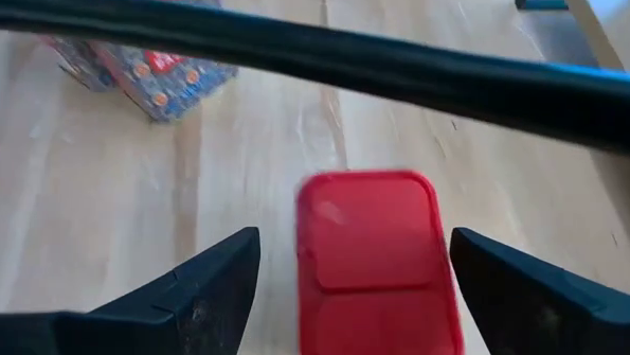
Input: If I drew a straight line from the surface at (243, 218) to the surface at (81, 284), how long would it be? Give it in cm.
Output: ~8.6 cm
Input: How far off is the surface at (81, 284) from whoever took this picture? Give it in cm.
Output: ~17.4 cm
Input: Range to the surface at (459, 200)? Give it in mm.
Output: ~201 mm
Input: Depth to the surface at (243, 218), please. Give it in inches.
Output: ~7.5 in
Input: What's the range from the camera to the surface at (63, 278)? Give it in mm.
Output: ~175 mm
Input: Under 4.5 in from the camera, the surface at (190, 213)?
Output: No
